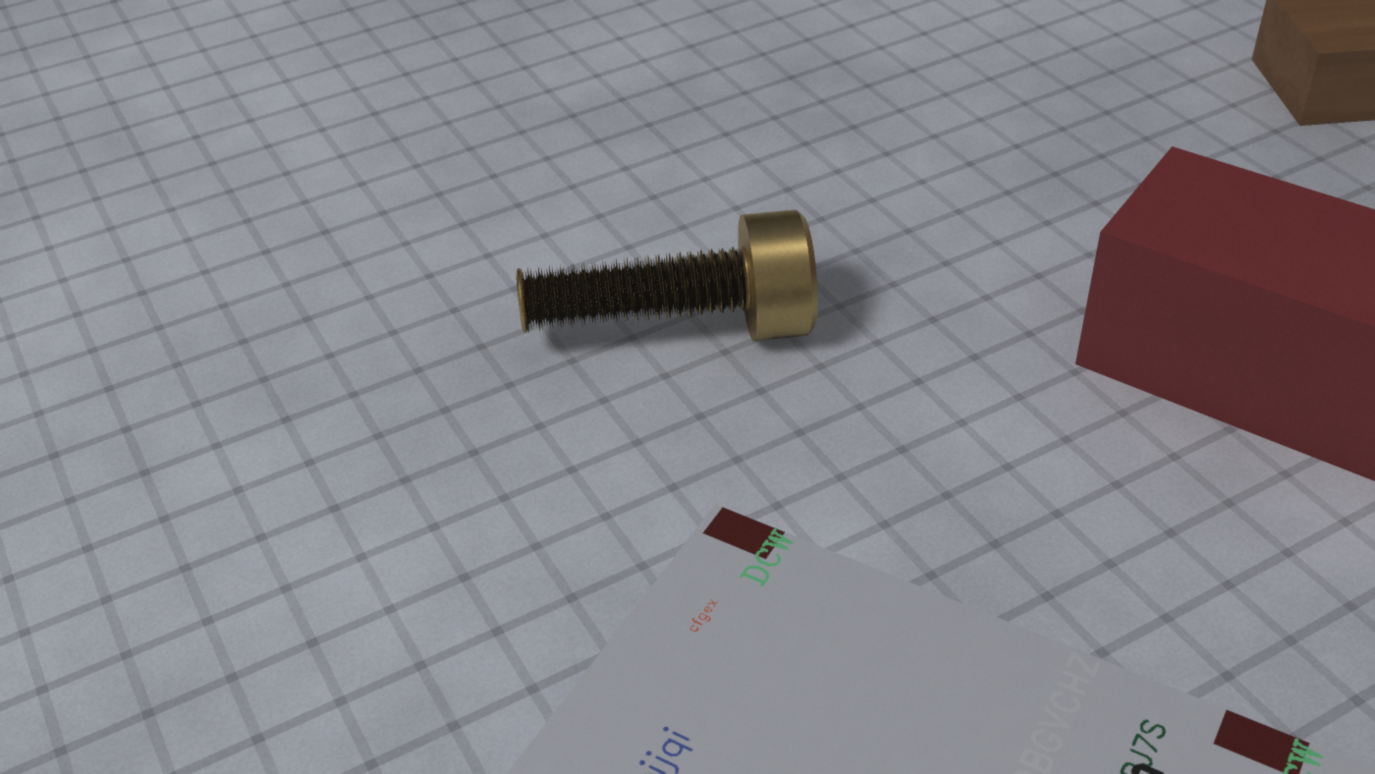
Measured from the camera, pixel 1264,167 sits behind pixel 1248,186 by 0.073 m.
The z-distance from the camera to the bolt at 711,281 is 0.352 m.
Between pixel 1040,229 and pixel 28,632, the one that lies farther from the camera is pixel 1040,229.
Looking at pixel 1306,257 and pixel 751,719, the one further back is pixel 1306,257.
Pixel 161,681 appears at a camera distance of 0.294 m.
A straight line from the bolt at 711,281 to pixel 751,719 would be 0.127 m long.
